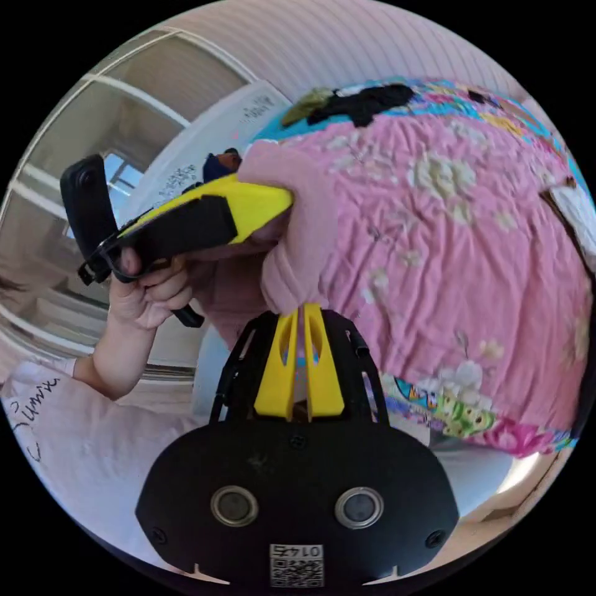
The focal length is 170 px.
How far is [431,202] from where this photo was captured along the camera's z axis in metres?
0.251

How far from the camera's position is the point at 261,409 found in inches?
2.31

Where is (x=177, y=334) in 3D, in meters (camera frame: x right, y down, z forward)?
(-1.060, 0.261, 1.299)

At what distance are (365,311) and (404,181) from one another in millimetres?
318

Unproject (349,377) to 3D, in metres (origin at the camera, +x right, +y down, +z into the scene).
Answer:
(0.021, 0.031, 0.069)

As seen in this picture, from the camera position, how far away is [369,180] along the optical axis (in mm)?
347

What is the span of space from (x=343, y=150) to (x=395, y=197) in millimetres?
303

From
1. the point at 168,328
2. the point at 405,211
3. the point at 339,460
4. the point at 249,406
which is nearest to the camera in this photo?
the point at 339,460

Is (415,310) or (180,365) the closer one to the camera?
(415,310)

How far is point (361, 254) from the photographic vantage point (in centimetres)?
30.5

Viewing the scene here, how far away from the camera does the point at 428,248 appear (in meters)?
0.240

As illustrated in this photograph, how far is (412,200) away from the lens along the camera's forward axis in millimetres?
275

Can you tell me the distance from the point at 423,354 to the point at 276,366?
0.807 ft

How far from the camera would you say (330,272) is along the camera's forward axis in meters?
0.331

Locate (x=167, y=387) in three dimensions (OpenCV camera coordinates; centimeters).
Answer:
(-118.3, 74.6, 121.5)

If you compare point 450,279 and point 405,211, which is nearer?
point 450,279

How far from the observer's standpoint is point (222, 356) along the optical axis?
43.2 centimetres

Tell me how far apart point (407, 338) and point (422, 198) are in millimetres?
279

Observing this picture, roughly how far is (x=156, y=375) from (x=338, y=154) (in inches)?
76.55

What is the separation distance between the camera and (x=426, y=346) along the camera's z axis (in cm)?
21.6

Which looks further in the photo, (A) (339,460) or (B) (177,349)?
(B) (177,349)

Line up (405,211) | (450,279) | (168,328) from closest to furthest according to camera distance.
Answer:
(450,279) < (405,211) < (168,328)

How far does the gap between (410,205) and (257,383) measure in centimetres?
39.4
